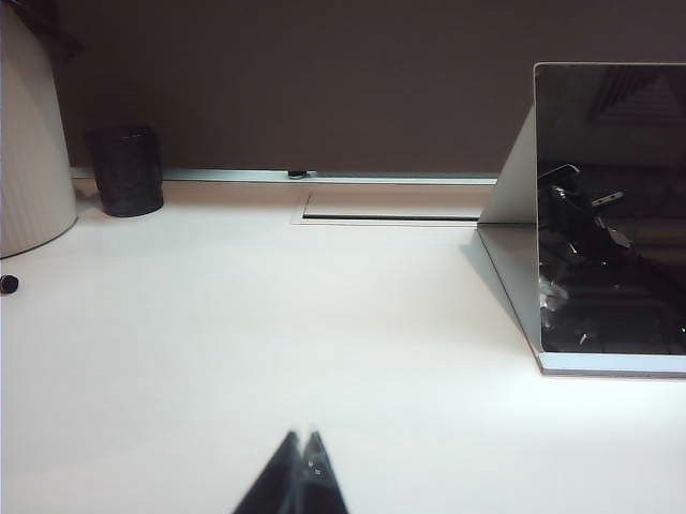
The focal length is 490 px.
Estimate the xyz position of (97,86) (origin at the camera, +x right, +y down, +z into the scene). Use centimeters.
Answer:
(-34.9, -23.6, 66.9)

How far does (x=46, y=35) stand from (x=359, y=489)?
1.690ft

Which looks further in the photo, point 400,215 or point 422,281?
point 400,215

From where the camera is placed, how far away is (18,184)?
49.6 centimetres

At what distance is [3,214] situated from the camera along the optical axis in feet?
1.62

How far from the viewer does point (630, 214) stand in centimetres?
38.2

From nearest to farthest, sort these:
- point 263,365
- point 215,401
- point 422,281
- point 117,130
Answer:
point 215,401 < point 263,365 < point 422,281 < point 117,130

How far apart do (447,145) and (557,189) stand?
32.4 centimetres

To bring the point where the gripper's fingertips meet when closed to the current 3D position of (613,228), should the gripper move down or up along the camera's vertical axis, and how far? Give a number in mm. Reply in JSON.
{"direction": "up", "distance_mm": 61}

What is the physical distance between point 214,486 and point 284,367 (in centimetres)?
10.3

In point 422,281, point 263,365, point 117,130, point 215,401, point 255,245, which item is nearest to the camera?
point 215,401

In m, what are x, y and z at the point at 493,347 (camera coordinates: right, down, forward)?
(0.110, 0.070, 0.380)

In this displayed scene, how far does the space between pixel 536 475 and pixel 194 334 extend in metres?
0.27

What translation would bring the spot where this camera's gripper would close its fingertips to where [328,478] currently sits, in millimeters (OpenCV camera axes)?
(-4, 86, 181)

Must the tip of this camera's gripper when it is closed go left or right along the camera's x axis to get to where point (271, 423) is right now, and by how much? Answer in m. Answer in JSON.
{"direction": "left", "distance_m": 0.042}

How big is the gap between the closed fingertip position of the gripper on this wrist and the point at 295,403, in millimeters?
242

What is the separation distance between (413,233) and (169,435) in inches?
13.84

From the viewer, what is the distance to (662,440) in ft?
0.98

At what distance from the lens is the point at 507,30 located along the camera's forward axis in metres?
0.61

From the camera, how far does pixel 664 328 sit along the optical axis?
1.213 ft

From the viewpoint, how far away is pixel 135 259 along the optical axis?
51.1 centimetres

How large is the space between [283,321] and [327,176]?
35.8 cm

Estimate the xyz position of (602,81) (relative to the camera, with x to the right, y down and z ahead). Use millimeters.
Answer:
(200, -141, 390)

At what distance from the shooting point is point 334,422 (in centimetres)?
31.2

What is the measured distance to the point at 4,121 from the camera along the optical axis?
0.47m

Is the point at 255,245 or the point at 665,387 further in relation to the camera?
the point at 255,245

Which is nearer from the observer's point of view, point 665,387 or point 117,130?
point 665,387
